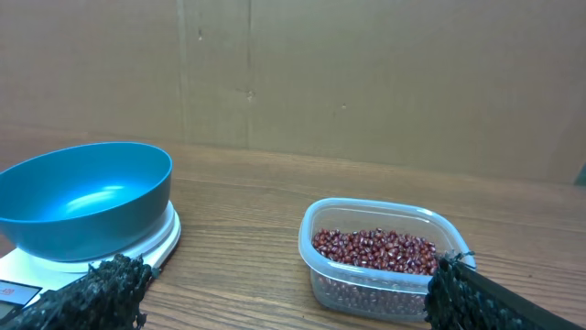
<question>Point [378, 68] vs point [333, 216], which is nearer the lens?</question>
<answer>point [333, 216]</answer>
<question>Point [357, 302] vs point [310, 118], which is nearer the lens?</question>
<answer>point [357, 302]</answer>
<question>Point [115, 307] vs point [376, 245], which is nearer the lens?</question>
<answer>point [115, 307]</answer>
